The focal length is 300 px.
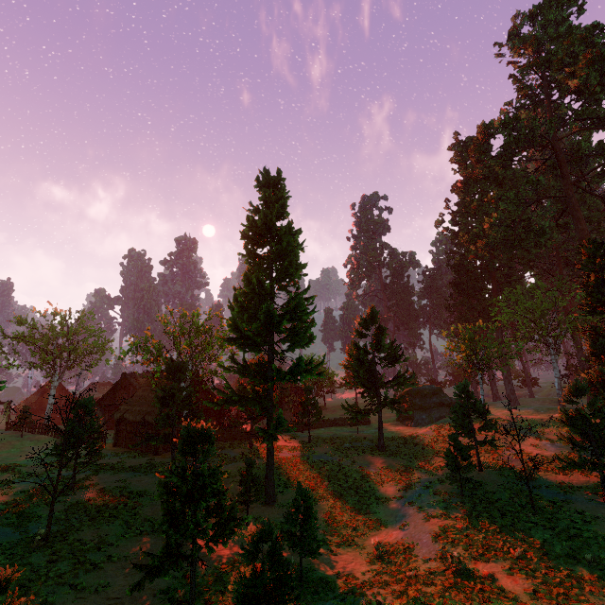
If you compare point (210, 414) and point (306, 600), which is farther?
point (210, 414)

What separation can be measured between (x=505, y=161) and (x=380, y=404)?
36335 mm

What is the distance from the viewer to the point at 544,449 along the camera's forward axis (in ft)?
79.9

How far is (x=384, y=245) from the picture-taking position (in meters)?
76.6

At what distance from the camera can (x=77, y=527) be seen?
51.8 ft

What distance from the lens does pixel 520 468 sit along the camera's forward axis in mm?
21125

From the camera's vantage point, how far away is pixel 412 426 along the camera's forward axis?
37.3 metres

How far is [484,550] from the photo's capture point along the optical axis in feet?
42.2

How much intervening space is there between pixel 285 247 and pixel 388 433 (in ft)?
89.2

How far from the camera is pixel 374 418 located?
47.2 meters

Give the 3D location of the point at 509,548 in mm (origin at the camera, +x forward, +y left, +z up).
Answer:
(12672, -8692, -10316)

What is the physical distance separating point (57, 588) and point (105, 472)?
15.2 meters

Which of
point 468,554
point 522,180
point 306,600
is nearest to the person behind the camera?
point 306,600

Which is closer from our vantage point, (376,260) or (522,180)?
(522,180)

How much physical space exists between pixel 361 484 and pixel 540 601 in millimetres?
15349

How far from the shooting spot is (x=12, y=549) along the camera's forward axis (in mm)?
12930

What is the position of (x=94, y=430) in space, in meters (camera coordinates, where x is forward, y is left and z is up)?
(21.91, 15.09, -9.28)

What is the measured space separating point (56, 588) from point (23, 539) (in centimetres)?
507

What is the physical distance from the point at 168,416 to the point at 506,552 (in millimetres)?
20799

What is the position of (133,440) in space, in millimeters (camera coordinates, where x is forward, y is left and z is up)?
(31953, 17824, -14529)

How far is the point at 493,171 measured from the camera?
44.2 meters

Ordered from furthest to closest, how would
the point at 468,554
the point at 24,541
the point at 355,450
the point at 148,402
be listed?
the point at 148,402, the point at 355,450, the point at 24,541, the point at 468,554

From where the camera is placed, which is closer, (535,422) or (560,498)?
(560,498)
